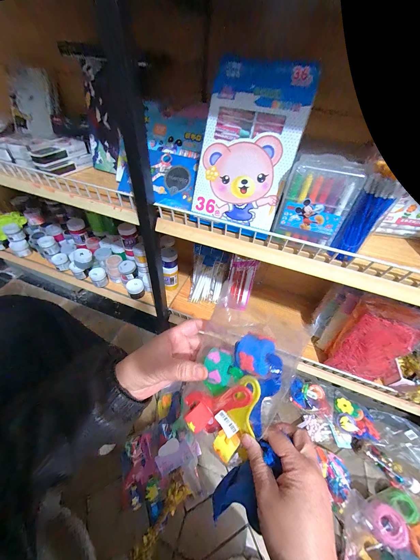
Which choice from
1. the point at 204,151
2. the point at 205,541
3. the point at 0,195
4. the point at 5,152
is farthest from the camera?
the point at 0,195

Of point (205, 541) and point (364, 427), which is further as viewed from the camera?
point (364, 427)

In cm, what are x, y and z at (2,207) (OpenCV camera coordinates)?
(-104.9, -36.5, 101.6)

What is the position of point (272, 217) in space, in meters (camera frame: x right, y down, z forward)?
(0.120, -0.121, 0.388)

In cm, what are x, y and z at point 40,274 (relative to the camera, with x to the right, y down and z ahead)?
(-77.7, -2.4, 91.8)

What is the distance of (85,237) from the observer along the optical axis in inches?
32.77

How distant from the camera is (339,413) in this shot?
24.72 inches

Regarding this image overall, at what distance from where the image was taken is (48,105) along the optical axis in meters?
0.600

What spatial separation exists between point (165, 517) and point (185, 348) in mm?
481

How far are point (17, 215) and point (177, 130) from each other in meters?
0.875

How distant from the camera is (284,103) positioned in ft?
1.063

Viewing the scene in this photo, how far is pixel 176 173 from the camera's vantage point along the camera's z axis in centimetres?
44.9

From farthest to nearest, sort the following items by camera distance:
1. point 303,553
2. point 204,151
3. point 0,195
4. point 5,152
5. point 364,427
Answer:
1. point 0,195
2. point 364,427
3. point 5,152
4. point 204,151
5. point 303,553

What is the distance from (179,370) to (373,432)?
73.1 centimetres

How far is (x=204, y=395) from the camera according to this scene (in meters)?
0.280

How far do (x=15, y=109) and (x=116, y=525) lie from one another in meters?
1.243

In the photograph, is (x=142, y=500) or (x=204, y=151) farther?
(x=142, y=500)

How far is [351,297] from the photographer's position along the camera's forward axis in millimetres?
565

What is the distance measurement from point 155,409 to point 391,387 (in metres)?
0.712

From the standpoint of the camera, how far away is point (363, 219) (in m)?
0.335

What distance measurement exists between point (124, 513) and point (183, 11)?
0.990 meters

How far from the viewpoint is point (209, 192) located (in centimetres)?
40.6

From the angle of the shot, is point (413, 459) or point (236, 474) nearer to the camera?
point (236, 474)
